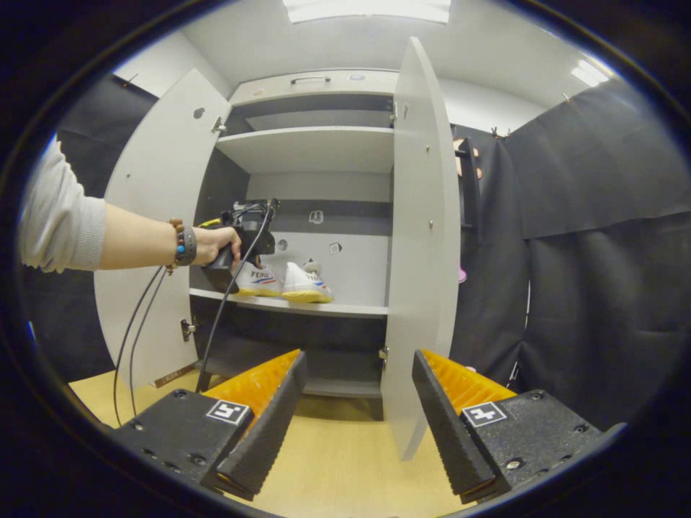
Prompt: What's the distance from my viewpoint to the point at (263, 339)? Roughly is fine. Tell me briefly.
Response: The distance between the lens and the point at (263, 339) is 67 cm.

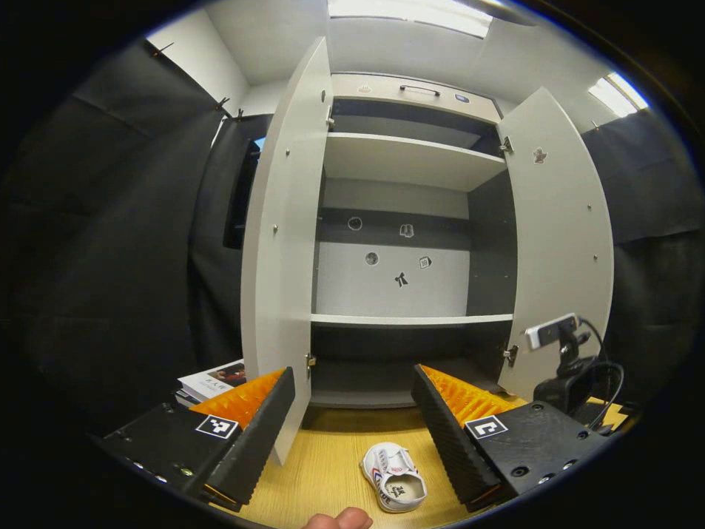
Prompt: What's the distance from my viewpoint to the point at (392, 407)? Roughly is fine. Tell me briefly.
Response: The distance between the lens and the point at (392, 407) is 39 cm.

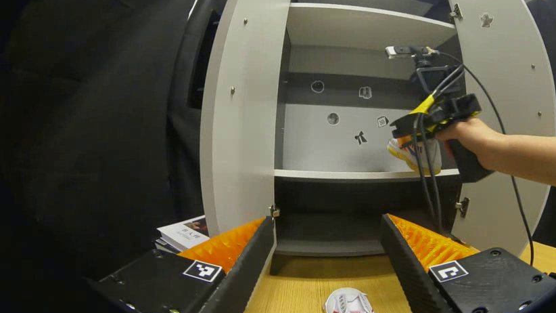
Prompt: What's the distance from my viewpoint to the point at (490, 135)? Roughly is fine. Tell me briefly.
Response: The distance between the lens and the point at (490, 135) is 16 cm.

